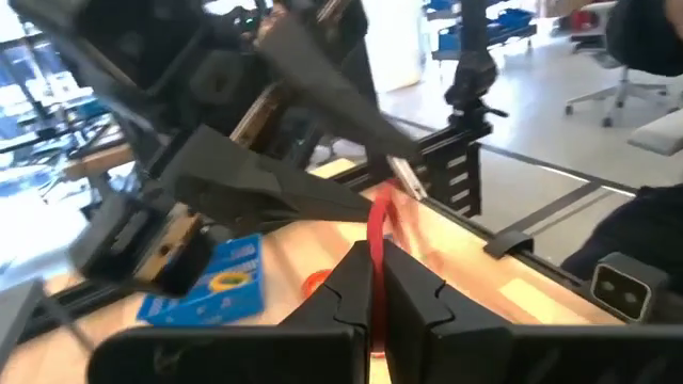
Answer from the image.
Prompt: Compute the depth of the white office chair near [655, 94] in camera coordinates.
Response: about 267.9 centimetres

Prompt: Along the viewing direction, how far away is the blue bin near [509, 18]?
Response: about 434.8 centimetres

